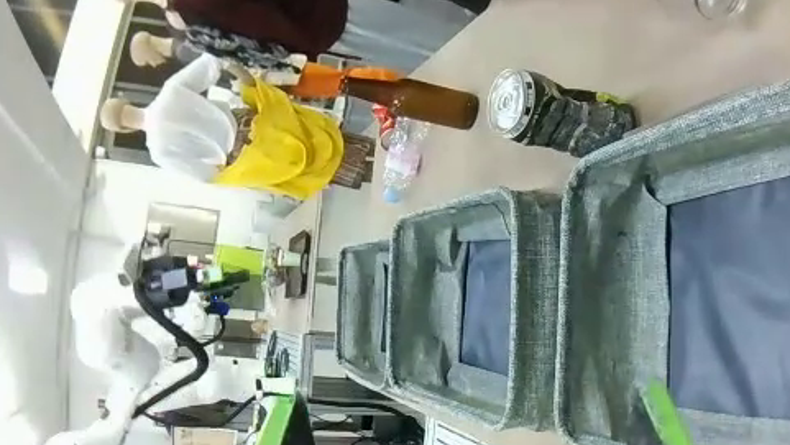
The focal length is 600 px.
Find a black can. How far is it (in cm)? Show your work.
Position in the image: (552, 110)
Edges: (551, 148), (570, 89)
Size in pixels = √((570 − 551)² + (148 − 89)²) = 62 px
Physical size ≈ 5.2 cm
Depth = focal length × physical size / size in pixels = 600 × 5.2 / 62 = 50.3 cm
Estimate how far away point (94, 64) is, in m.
4.826
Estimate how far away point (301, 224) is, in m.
2.675
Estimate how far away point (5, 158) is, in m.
2.920
